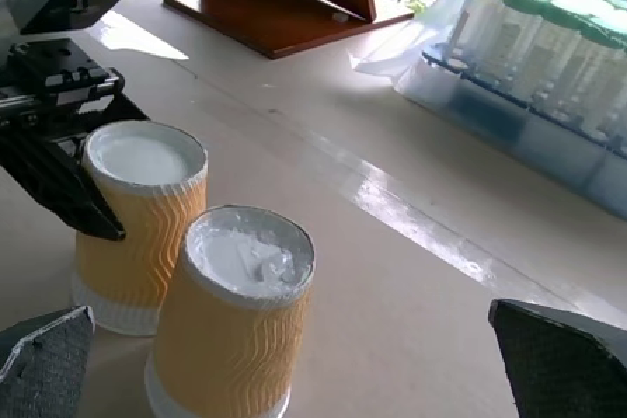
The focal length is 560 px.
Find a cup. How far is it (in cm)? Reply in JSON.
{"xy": [145, 166], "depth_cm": 26.5}
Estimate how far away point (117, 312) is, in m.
0.294
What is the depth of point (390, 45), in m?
0.620
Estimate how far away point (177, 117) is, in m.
0.486
